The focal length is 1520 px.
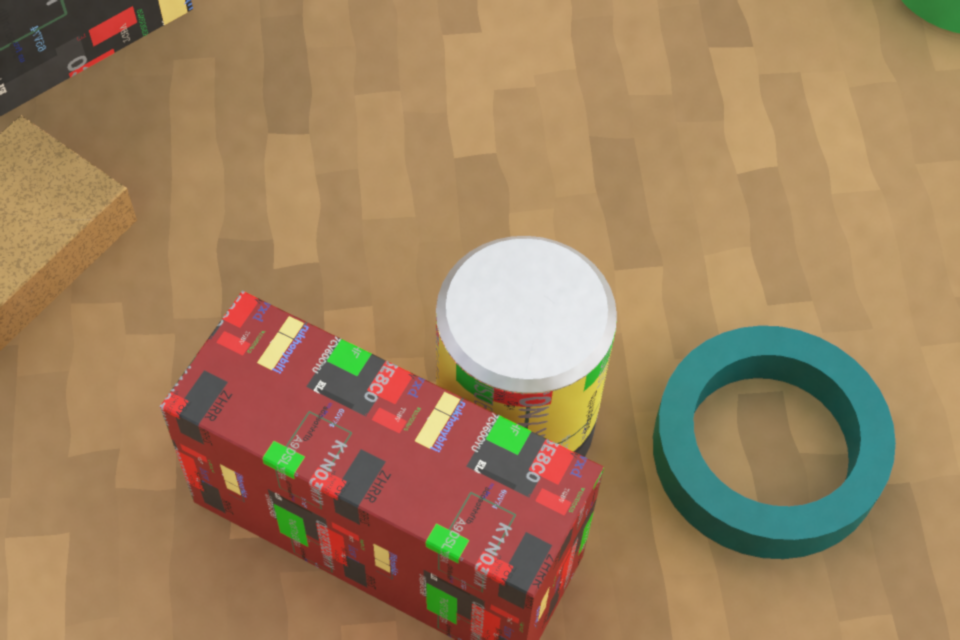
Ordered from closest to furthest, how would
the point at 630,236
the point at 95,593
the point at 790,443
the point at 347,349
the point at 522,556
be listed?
the point at 522,556
the point at 347,349
the point at 95,593
the point at 790,443
the point at 630,236

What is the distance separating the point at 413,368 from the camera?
2.387 feet

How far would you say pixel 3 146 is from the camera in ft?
2.456

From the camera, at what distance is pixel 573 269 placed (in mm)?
628

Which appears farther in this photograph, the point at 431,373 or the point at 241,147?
the point at 241,147

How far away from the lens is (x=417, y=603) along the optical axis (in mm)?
646

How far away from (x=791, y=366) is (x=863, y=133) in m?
0.160

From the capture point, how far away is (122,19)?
802 mm

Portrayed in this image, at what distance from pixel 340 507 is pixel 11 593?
0.571 feet

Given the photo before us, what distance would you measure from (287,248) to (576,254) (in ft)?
0.612

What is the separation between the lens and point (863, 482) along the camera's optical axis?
2.224ft

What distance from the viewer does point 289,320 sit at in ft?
2.048

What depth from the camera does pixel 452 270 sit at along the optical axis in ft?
2.065

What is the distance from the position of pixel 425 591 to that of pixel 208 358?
13.1cm

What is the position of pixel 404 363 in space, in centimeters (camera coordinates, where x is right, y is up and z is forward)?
(-3.6, -2.1, 72.9)

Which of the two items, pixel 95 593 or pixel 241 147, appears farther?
pixel 241 147

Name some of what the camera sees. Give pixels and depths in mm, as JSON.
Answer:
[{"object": "can", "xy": [528, 336], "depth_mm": 612}, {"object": "box", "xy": [380, 475], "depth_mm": 591}]

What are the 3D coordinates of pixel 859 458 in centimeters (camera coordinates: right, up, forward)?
(17.1, -6.2, 68.4)
